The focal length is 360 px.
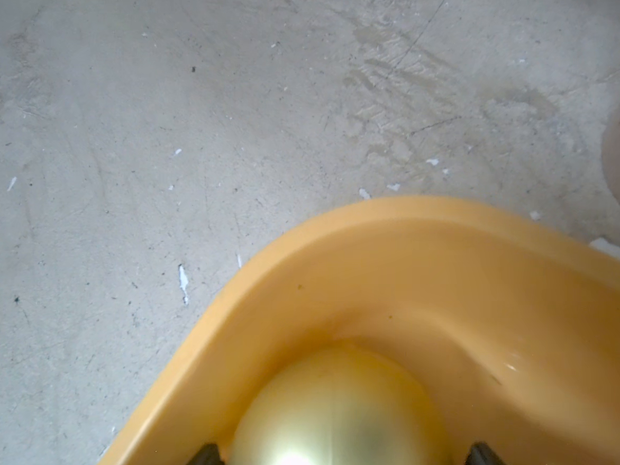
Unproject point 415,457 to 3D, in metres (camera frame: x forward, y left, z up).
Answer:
(0.074, -0.024, -0.047)

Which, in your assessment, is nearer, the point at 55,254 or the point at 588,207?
the point at 588,207

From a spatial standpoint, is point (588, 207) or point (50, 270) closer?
point (588, 207)

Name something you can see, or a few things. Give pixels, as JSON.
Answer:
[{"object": "yellow tray", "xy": [385, 253]}]

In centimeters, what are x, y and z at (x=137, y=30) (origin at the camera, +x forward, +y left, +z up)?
(24.8, 10.8, 11.8)

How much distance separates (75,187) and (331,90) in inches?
5.72

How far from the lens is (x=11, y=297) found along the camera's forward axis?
18.7 centimetres

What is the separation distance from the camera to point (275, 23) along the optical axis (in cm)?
21.7

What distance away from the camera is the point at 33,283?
18.7cm

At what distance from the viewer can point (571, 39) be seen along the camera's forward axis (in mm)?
160

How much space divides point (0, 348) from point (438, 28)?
0.841 ft

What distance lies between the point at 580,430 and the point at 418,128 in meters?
0.124

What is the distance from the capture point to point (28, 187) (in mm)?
217

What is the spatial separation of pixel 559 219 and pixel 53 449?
0.722ft

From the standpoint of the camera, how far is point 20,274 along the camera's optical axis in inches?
7.55

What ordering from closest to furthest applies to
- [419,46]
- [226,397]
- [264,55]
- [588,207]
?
[226,397], [588,207], [419,46], [264,55]

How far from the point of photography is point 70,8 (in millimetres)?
278

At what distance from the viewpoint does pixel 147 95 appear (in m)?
0.221
